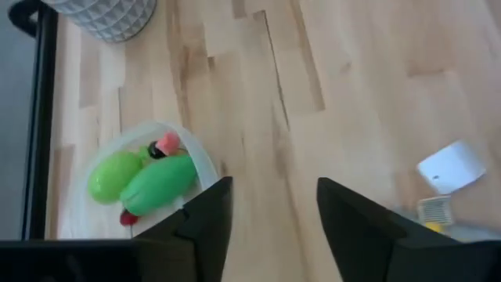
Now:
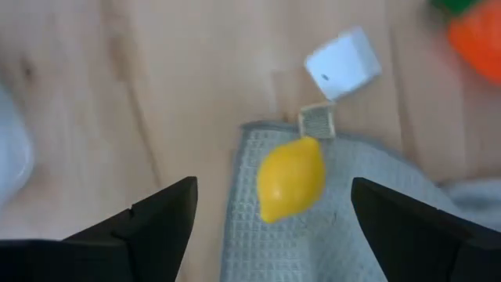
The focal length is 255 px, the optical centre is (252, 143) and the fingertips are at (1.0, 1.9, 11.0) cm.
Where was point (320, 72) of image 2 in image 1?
[432, 174]
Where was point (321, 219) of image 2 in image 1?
out of view
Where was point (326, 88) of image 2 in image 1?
[439, 185]
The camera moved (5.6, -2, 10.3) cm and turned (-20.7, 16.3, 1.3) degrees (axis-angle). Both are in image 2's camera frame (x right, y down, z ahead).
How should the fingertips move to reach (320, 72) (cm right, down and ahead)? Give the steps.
Same point in image 1: (432, 174)
Lens distortion: small, but there's too little parallax to triangulate reliably
Depth by eye: about 21.4 cm
Right of the camera = (x - centre x) * depth / focal length = (320 - 252) * 21.4 / 255 = 5.7 cm
Down from the camera = (y - centre y) * depth / focal length = (72 - 143) * 21.4 / 255 = -6.0 cm
From the fingertips = (right, down, depth) - fingertips = (5.7, -6.0, 21.4) - (1.0, 1.9, 11.0) = (4.7, -7.9, 10.4) cm
If I closed now, would that point be between the fingertips? no
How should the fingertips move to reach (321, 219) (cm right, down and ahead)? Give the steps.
Same point in image 1: out of view, so can't triangulate
Depth by eye: about 20.9 cm
Right of the camera = (x - centre x) * depth / focal length = (321 - 252) * 20.9 / 255 = 5.7 cm
Down from the camera = (y - centre y) * depth / focal length = (219 - 143) * 20.9 / 255 = 6.2 cm
From the fingertips = (right, down, depth) - fingertips = (5.7, 6.2, 20.9) - (1.0, 1.9, 11.0) = (4.7, 4.3, 9.9) cm
If I closed now, would that point be between the fingertips? no
